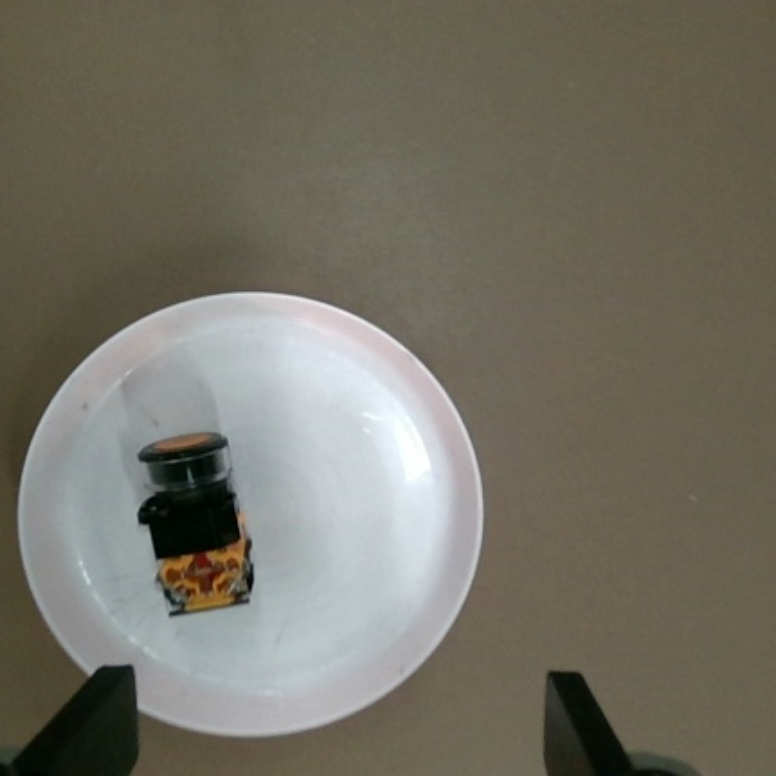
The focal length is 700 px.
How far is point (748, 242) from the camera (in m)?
0.307
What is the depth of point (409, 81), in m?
0.276
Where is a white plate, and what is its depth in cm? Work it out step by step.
Pixel: (355, 463)
Edges: (18, 514), (481, 514)
Apparent span = 481 − 18 = 463 px
True span ≈ 18.2 cm
Distance from the camera = focal length × true span ÷ apparent span = 700 × 18.2 ÷ 463 = 27.5 cm
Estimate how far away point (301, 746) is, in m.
0.311
